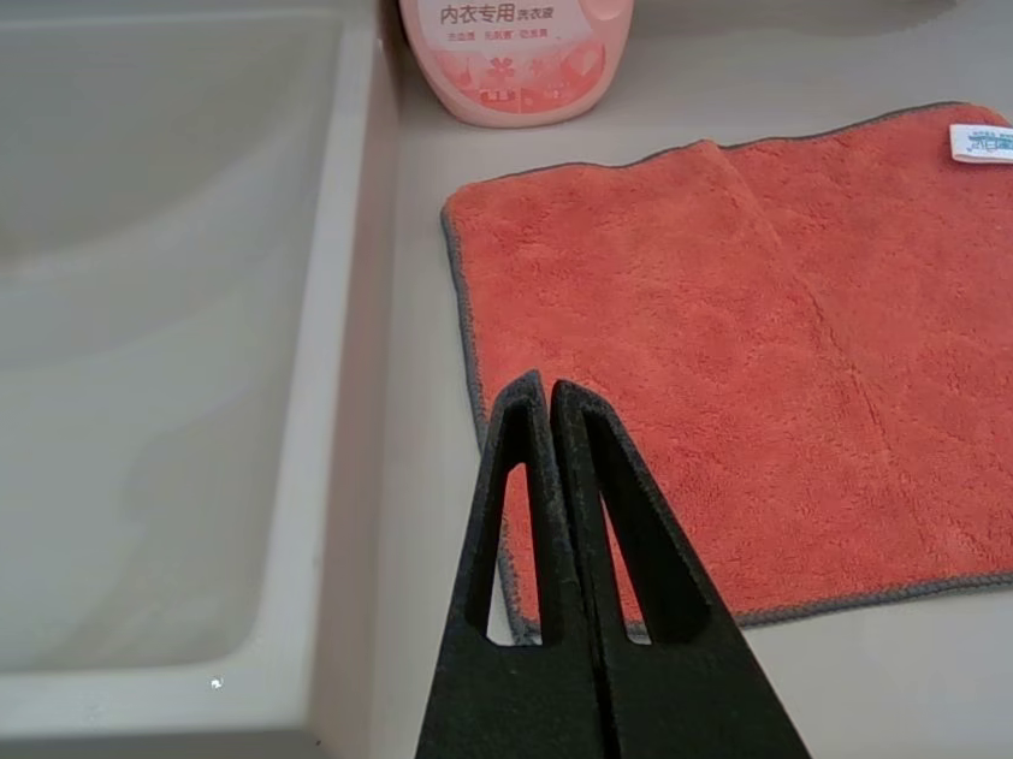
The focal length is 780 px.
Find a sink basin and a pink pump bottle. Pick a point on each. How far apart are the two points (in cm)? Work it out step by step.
Sink basin: pixel (53, 184), depth ≈ 38.9 cm
Pink pump bottle: pixel (519, 58), depth ≈ 34.0 cm
Offset across the image ≈ 23.8 cm
Depth offset = 38.9 − 34.0 = 4.9 cm
Straight-line distance = √(offset across the image² + depth offset²) = √(23.8² + 4.9²) = 24.3 cm
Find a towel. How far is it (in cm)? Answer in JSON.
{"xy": [930, 413], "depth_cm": 27.9}
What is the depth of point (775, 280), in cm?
30.9
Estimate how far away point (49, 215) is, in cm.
39.7
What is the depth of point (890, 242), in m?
0.321
